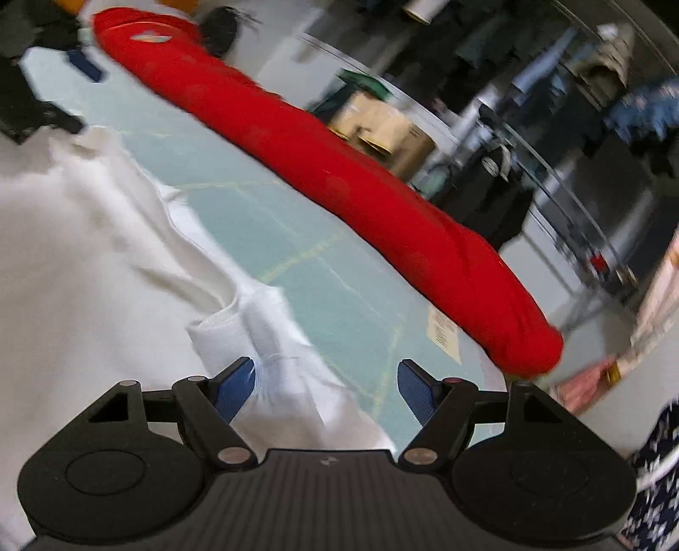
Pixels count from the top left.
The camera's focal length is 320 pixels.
Q1. Range to the paper label at (444, 334) (cm)?
A1. 49.7

Q2. Nearer to camera: the mat at (318, 263), or pixel (392, 235)?
A2. mat at (318, 263)

Q3. Looking at this photo, would you say the cardboard box at (382, 126) is nearer to the camera than the red garment at (339, 169)? Reply YES or NO.
A3. NO

Q4. Find the depth of pixel (480, 91). [cm]
A4. 179.2

Q5. Check the photo: how much farther is pixel (233, 258) than the white garment at (85, 254) (cm)?
A5. 12.3

Q6. Taking pixel (418, 227) as the closer one, how much farther is pixel (560, 390) (cm)?
A6. 80.7

